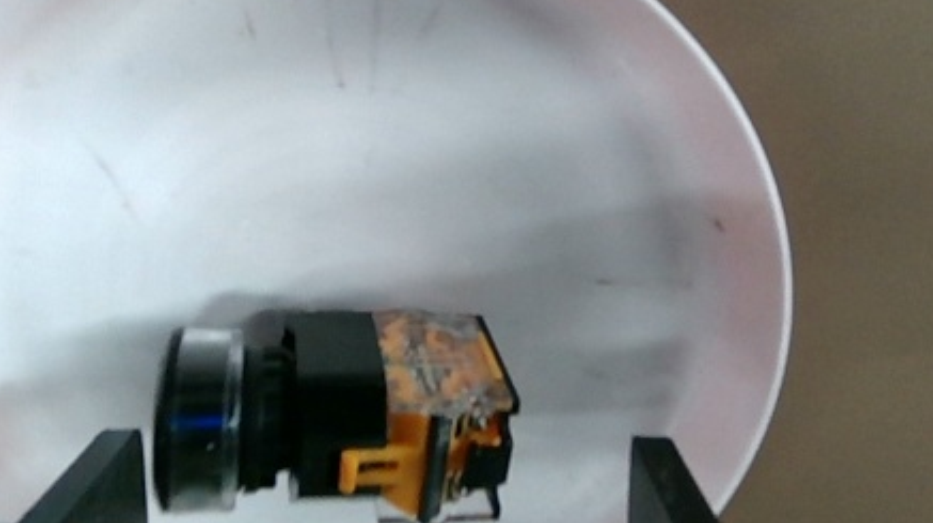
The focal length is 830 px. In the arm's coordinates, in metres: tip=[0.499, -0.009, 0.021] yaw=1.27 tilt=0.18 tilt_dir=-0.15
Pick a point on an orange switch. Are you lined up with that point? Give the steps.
Orange switch: pixel (338, 413)
Where the gripper would land: (394, 456)
Gap right in the picture: about -0.010 m
Gap up in the picture: about 0.015 m
Picture right, in the arm's axes = (cos(yaw), sin(yaw)) = (cos(1.27), sin(1.27)) = (0.296, 0.955)
Picture up, in the arm's axes = (-sin(yaw), cos(yaw)) = (-0.955, 0.296)
Move = gap right * picture right + gap up * picture up = -0.010 * (0.296, 0.955) + 0.015 * (-0.955, 0.296) = (-0.017, -0.005) m
Target = tip + move = (0.499, -0.009) + (-0.017, -0.005) = (0.482, -0.014) m
Distance to move = sqrt((-0.017)^2 + (-0.005)^2) = 0.018 m
Lined up (within 0.02 m)? 0.018 < 0.02, so yes
